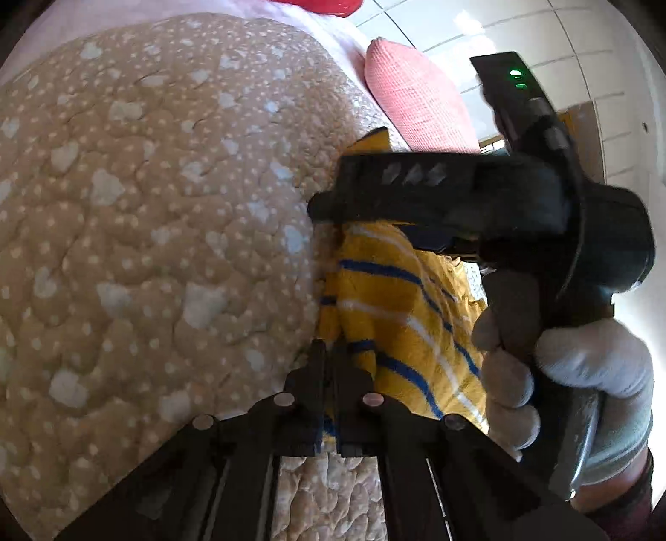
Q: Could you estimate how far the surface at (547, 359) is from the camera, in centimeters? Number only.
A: 6.1
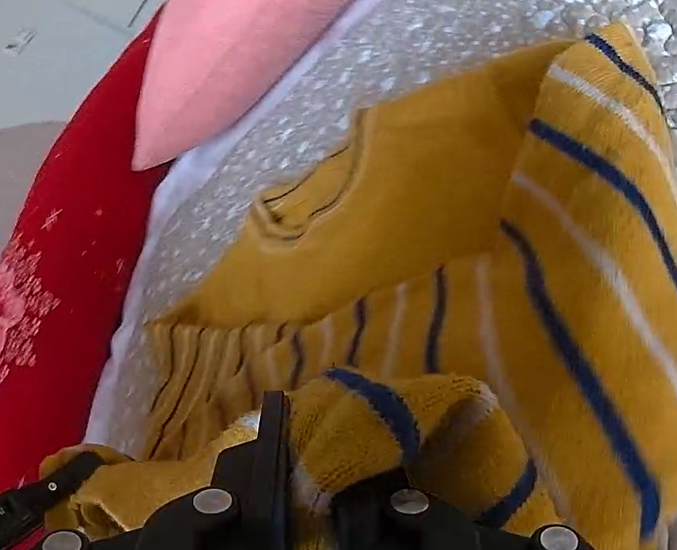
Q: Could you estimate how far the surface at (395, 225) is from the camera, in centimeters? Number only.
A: 23.4
